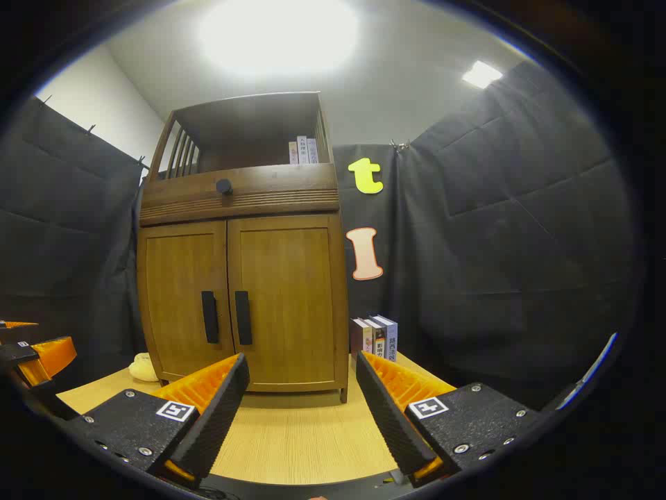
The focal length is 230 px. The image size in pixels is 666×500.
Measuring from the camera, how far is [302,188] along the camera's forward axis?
564 mm

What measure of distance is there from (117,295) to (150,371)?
3.042 feet

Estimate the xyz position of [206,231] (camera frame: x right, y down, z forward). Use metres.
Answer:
(-0.339, -0.059, 0.531)

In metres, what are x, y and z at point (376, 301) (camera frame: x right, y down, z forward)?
(0.230, 0.299, 1.113)

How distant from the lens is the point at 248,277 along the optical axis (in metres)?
0.527

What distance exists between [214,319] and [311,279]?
0.283 metres

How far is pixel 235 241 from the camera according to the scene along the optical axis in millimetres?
531

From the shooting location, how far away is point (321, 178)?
57.2 centimetres

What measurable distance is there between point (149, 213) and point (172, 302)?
31.5 cm

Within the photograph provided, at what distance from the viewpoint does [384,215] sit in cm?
115.1

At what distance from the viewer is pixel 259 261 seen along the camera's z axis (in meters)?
0.534

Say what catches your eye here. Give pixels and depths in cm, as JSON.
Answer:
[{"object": "round knob", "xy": [224, 186], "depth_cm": 50.0}, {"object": "brown wooden shoe cabinet", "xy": [245, 278], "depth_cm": 52.6}, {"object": "dark vertical handle", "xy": [209, 316], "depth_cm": 49.2}]

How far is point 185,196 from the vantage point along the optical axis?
517 mm

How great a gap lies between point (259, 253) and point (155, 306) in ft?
1.232

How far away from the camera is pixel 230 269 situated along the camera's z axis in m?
0.524
